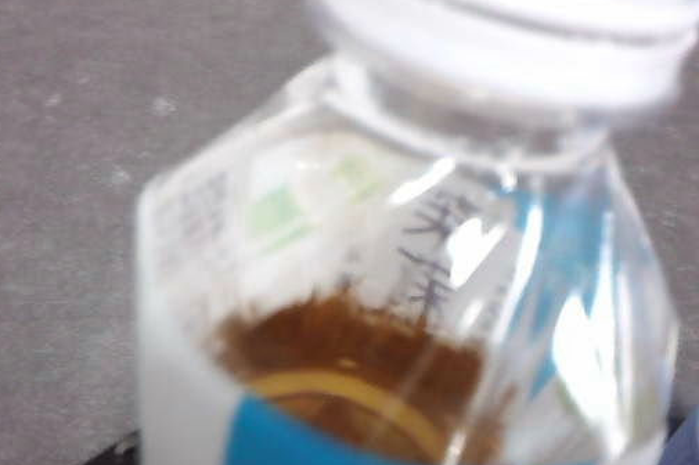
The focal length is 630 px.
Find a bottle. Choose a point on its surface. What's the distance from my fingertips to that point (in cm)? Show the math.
Where the fingertips would meet: at (315, 445), depth ≈ 12.3 cm
Bottle: at (357, 354), depth ≈ 22.8 cm
Forward = object depth − fingertip depth = 22.8 − 12.3 = 10.5 cm
Right of the fingertips ≈ 1.6 cm
Down from the fingertips ≈ -0.8 cm
Total distance = √(forward² + right² + down²) = √(10.5² + 1.6² + (-0.8)²) = 10.7 cm
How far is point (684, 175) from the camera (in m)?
0.402
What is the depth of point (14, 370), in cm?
26.0
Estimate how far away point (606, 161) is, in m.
0.406
